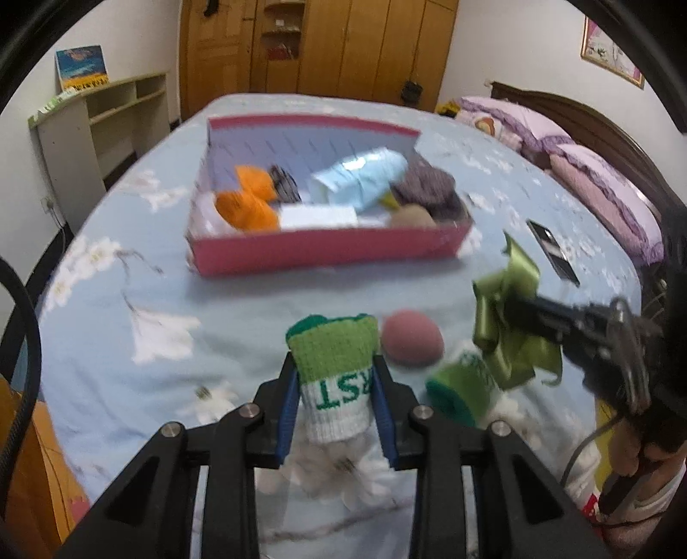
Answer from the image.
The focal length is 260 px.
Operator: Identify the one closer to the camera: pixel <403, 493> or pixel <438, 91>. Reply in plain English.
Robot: Comparing pixel <403, 493> with pixel <438, 91>, the nearer to the camera is pixel <403, 493>.
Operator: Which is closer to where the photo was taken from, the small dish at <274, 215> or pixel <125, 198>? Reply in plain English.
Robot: I can't tell, because I don't see any small dish.
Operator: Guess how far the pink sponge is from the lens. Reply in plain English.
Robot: The distance between the lens and the pink sponge is 17.9 cm.
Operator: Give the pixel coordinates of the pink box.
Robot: <326, 250>
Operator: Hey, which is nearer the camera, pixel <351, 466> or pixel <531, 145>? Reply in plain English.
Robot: Looking at pixel <351, 466> and pixel <531, 145>, the camera sits closer to pixel <351, 466>.
